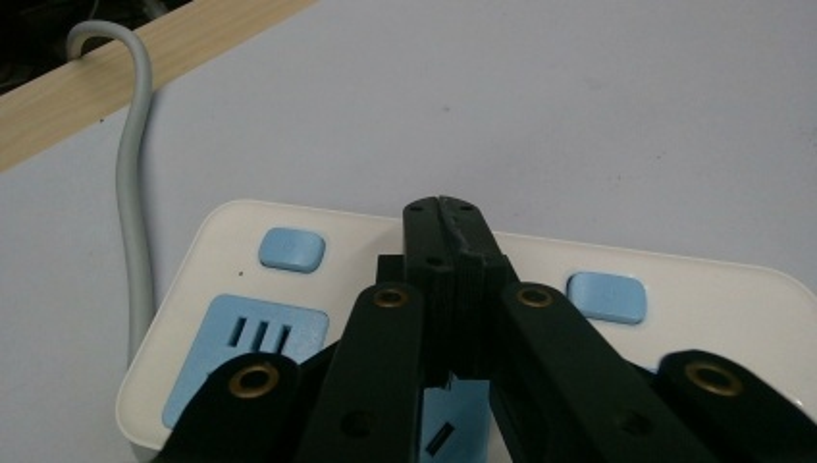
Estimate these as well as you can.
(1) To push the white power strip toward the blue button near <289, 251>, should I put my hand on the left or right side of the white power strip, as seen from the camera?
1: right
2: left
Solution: 1
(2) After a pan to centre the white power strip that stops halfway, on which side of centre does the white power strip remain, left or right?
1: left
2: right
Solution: 2
